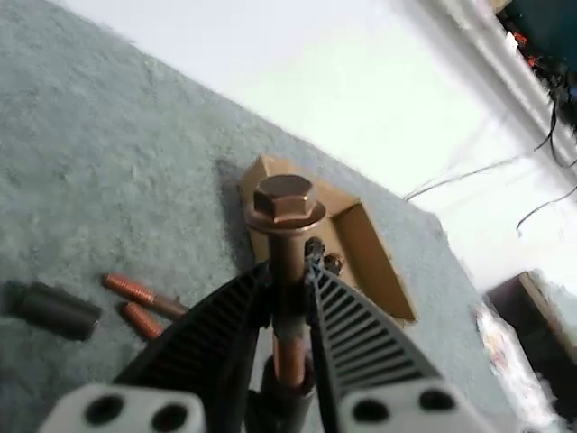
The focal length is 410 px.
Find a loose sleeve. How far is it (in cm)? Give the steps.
Location: (54, 309)
Edge pixels: (49, 330), (67, 292)
Size in pixels = sqrt((67 - 49)**2 + (330 - 292)**2) = 42 px
Real size ~ 1.9 cm
Depth = focal length * real size / size in pixels = 410 * 1.9 / 42 = 18.5 cm
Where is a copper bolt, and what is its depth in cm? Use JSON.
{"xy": [286, 206], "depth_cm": 10.6}
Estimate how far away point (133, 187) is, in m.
0.29
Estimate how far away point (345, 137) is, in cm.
59.4
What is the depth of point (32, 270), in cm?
20.6
